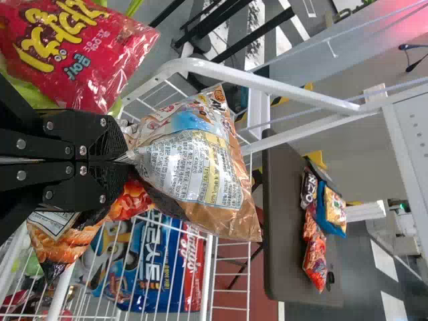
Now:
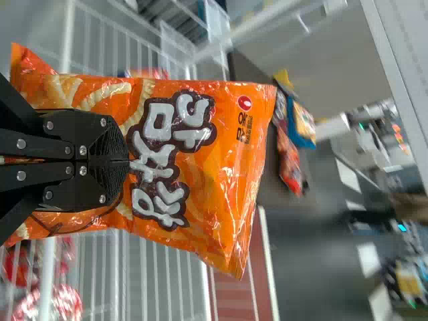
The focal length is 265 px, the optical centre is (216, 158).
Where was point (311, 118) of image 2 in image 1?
[342, 205]
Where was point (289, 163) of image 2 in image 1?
[314, 253]
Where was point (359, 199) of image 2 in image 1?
[396, 291]
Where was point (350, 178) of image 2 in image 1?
[386, 264]
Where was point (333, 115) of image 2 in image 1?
[368, 200]
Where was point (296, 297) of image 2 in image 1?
out of view
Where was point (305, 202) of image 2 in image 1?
[329, 302]
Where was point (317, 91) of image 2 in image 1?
[352, 175]
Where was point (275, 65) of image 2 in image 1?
[309, 145]
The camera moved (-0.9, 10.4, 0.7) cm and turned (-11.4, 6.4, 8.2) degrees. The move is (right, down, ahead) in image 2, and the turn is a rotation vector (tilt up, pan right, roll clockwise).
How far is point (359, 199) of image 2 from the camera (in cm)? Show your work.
Same point in image 1: (396, 291)
Lens distortion: small
Without the rotation = (396, 291) rotated by (11.4, -6.4, -8.2) degrees = (357, 203)
Disparity in y = 203 - 199 = 4 px, too small to triangulate
Depth by eye: about 587.1 cm
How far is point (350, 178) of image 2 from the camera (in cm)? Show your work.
Same point in image 1: (386, 264)
Lens distortion: small
Without the rotation = (386, 264) rotated by (11.4, -6.4, -8.2) degrees = (348, 182)
Disparity in y = 182 - 178 = 4 px, too small to triangulate
Depth by eye: about 584.3 cm
